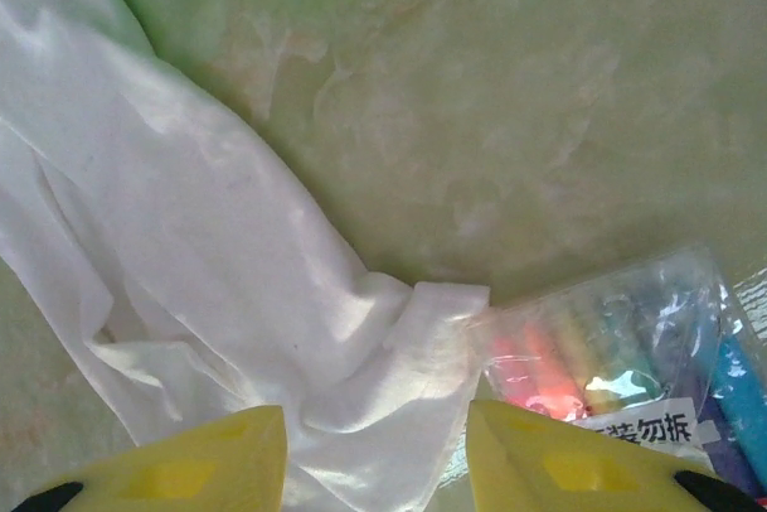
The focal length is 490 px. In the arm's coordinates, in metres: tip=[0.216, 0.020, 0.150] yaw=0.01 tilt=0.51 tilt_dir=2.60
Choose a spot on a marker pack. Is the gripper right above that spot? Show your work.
Marker pack: pixel (616, 366)
Where the gripper would land: (509, 264)
Offset right in the picture ≈ 0.044 m
Offset up in the picture ≈ -0.034 m
Picture right, in the arm's axes = (cos(yaw), sin(yaw)) = (cos(0.01), sin(0.01)) = (1.000, 0.010)
Picture up, in the arm's axes = (-sin(yaw), cos(yaw)) = (-0.010, 1.000)
Move = offset right × picture right + offset up × picture up = 0.044 × (1.000, 0.010) + (-0.034) × (-0.010, 1.000) = (0.044, -0.034) m
Target = tip + move = (0.216, 0.020) + (0.044, -0.034) = (0.260, -0.014) m
Length of the move = √(0.044² + (-0.034)²) = 0.056 m
Lined up (within 0.02 m)? 0.056 ≥ 0.02, so no
